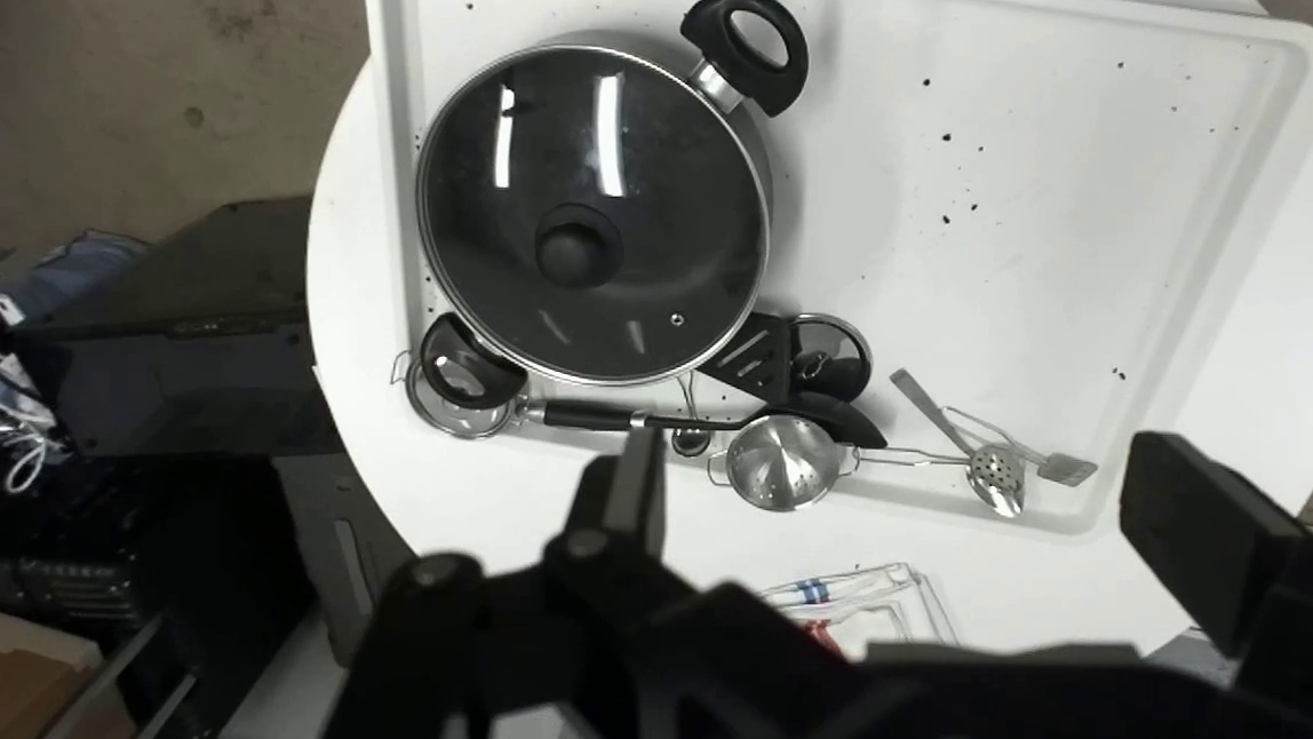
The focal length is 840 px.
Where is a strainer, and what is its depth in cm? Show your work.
Location: (785, 462)
Edge pixels: (742, 428), (822, 497)
Span in pixels = √((822 − 742)² + (497 − 428)²) = 106 px
Real span ≈ 8.7 cm
Depth = focal length × real span / span in pixels = 840 × 8.7 / 106 = 68.9 cm
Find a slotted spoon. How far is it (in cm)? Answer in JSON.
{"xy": [995, 478], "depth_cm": 70.7}
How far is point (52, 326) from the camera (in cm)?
118.8
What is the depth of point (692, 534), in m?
0.833
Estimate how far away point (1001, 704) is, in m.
0.090
